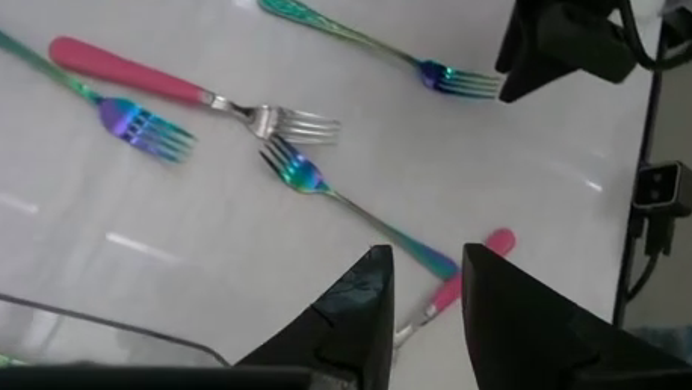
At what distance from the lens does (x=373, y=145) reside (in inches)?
15.13

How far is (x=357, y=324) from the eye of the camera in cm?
6.9

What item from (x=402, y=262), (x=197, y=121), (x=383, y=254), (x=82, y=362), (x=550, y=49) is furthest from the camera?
(x=402, y=262)

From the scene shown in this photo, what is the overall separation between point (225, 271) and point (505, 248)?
220 millimetres

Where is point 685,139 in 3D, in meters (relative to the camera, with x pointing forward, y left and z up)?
(1.698, -1.238, 0.201)

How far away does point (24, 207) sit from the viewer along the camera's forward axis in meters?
0.305

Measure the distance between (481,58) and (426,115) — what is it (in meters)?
0.083

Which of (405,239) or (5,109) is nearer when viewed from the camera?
(5,109)

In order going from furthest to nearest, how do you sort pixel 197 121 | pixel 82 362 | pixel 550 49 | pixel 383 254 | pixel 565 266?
1. pixel 565 266
2. pixel 197 121
3. pixel 82 362
4. pixel 550 49
5. pixel 383 254

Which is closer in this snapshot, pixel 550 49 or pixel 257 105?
pixel 550 49

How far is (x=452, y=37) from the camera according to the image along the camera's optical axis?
42.4 centimetres

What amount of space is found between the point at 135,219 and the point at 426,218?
21.0 cm

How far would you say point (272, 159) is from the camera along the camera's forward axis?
0.355 meters

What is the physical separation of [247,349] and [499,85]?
302 millimetres

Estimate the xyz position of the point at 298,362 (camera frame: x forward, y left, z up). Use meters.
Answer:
(0.060, 0.006, -0.020)

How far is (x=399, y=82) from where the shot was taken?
0.400 meters

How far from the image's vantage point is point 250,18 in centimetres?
37.0

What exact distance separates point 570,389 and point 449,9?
1.392 ft

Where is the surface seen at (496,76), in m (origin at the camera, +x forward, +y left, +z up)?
(0.432, -0.136, 0.107)

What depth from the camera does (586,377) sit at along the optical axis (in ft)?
0.171

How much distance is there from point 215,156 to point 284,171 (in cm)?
4.9

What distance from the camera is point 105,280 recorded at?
312 mm

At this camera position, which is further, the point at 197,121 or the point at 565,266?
the point at 565,266
